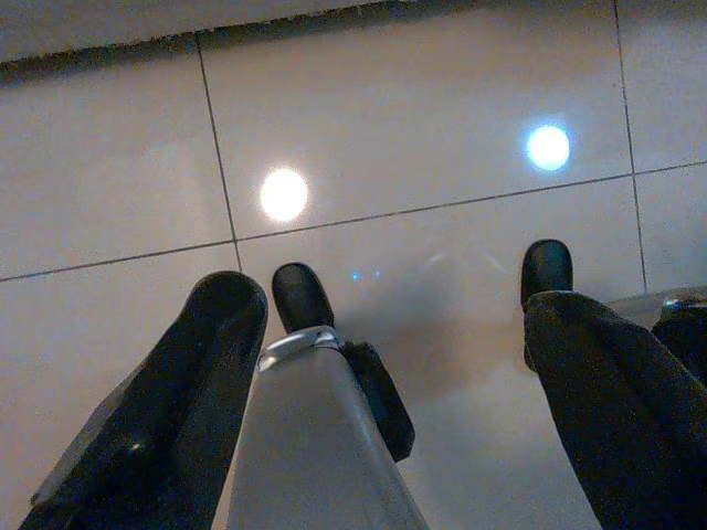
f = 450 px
Seen from the camera, the surface at <138, 225> lies at a depth of 59.1 cm.
From the viewpoint of this photo, the surface at <390, 283> is 62.8 cm away.
The straight-line distance between the surface at <210, 230> and the surface at <381, 316> is 25.9 cm.
The estimated depth of the surface at <676, 154> from the camera is 61.0 cm.
The surface at <381, 316> is at a depth of 63.2 cm.
